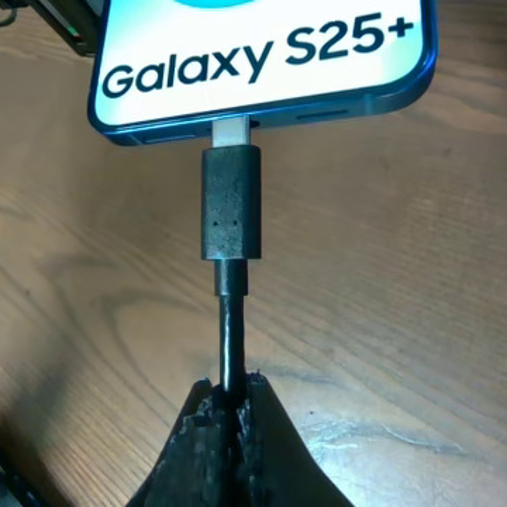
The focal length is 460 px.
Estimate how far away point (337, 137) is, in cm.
33.0
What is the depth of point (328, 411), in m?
0.285
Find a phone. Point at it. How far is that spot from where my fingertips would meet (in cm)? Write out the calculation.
Where the fingertips would meet: at (217, 419), depth ≈ 9.5 cm
Phone: at (289, 62), depth ≈ 9.4 cm
Forward = object depth - fingertip depth = 9.4 - 9.5 = -0.1 cm
Right of the fingertips ≈ 1.5 cm
Down from the fingertips ≈ -7.4 cm
Straight-line distance = sqrt(forward^2 + right^2 + down^2) = sqrt((-0.1)^2 + 1.5^2 + (-7.4)^2) = 7.6 cm
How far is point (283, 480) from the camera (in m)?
0.061
